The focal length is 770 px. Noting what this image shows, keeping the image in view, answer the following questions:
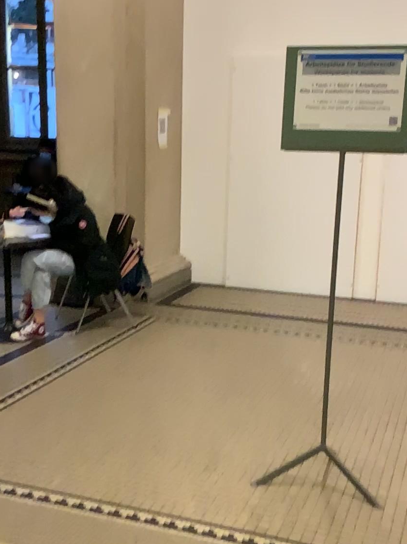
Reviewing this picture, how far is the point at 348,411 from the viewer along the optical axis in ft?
13.8

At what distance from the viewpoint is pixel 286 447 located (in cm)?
370

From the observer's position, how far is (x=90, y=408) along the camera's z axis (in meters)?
4.16

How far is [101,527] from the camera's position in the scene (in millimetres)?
2902

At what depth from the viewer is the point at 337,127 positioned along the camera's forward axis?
10.0ft

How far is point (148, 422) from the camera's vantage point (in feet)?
13.0

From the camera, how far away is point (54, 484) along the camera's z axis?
10.6ft

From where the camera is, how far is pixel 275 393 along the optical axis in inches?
176

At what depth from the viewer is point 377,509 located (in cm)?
311
